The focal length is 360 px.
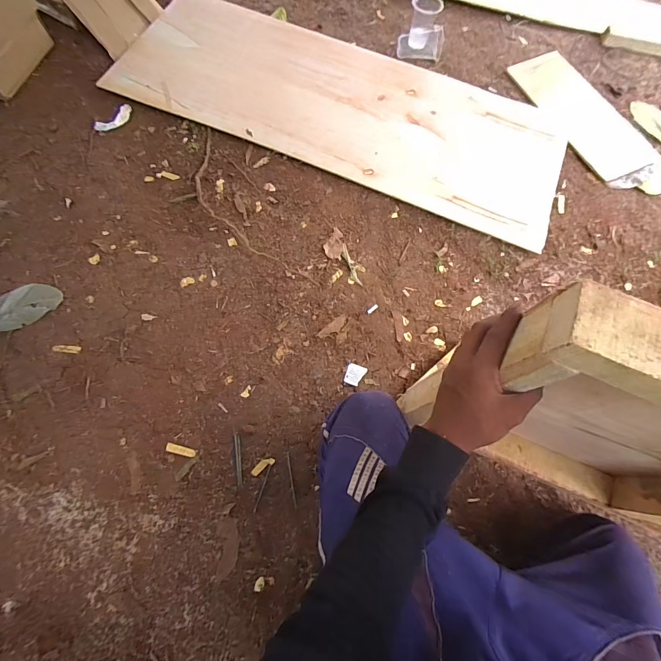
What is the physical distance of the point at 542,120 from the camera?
104.3cm

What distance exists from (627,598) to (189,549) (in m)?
0.70

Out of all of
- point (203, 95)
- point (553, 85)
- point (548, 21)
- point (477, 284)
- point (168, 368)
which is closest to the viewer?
point (168, 368)

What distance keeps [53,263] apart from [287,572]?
33.09 inches

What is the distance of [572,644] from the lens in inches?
18.31

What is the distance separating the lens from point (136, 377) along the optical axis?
74.7cm

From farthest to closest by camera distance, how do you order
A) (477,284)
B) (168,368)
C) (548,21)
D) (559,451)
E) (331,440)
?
1. (548,21)
2. (477,284)
3. (168,368)
4. (559,451)
5. (331,440)

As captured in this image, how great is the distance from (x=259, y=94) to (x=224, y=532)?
1110 millimetres

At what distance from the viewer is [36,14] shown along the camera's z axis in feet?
3.16

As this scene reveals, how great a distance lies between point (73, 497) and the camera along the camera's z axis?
69.3cm

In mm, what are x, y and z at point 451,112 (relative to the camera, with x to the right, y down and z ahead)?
(348, -633, 1022)

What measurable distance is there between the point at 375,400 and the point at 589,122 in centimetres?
108.4

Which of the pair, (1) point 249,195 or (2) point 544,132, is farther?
(2) point 544,132

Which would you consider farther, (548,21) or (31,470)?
(548,21)

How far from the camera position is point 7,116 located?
0.94m

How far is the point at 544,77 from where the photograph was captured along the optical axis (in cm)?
109.2

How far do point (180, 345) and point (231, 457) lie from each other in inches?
10.35

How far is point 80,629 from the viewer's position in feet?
2.13

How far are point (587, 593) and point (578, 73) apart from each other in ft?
4.50

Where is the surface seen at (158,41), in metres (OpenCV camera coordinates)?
(-0.530, -0.890, 1.049)

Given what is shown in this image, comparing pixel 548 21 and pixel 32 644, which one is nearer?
pixel 32 644

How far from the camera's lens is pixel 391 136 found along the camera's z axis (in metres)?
0.97

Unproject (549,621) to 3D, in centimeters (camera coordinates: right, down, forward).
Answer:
(27.8, 36.9, 48.1)
